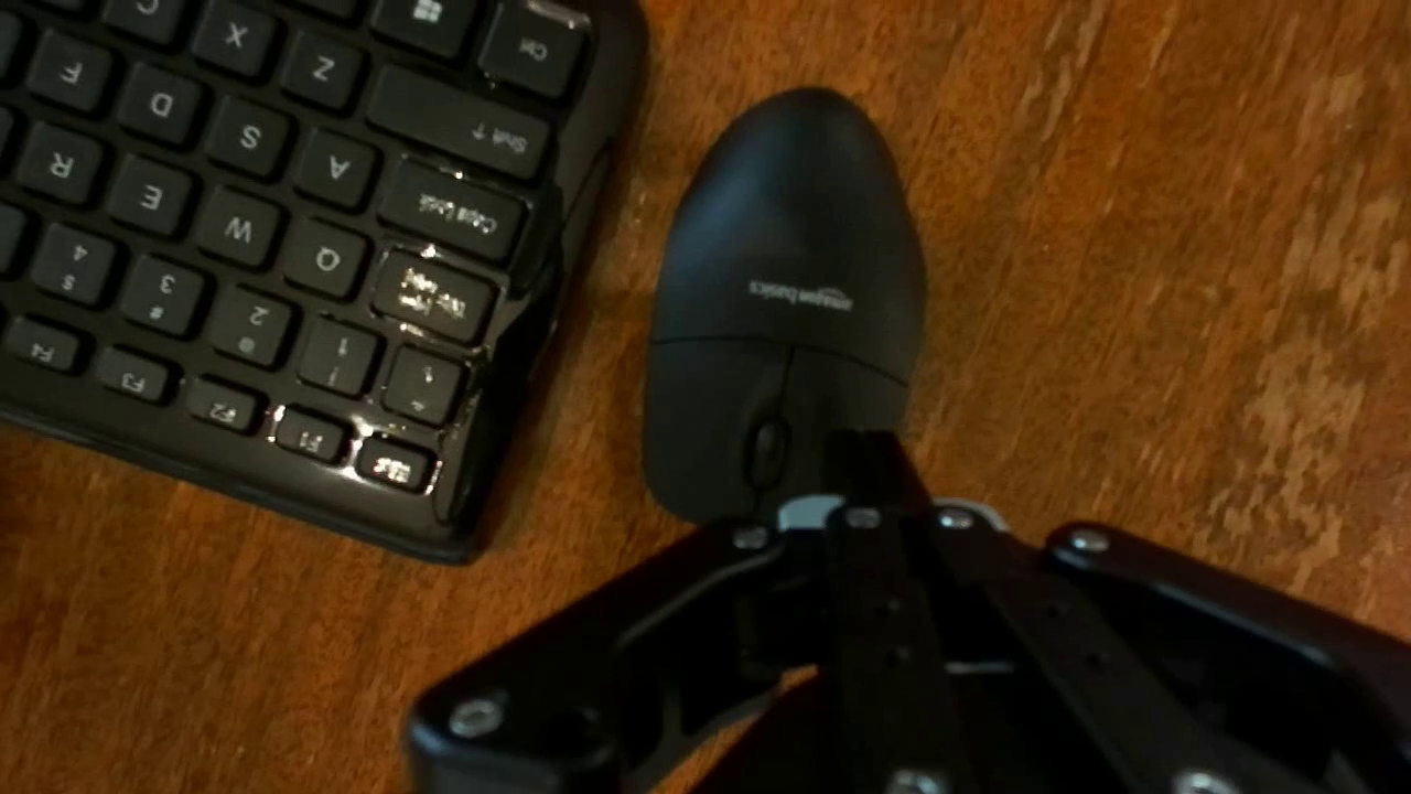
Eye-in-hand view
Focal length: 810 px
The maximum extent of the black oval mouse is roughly 9.6 cm.
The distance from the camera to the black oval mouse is 16.9 cm.
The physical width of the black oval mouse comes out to 5.9 cm.
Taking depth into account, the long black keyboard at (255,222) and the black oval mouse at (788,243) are 11.3 cm apart.
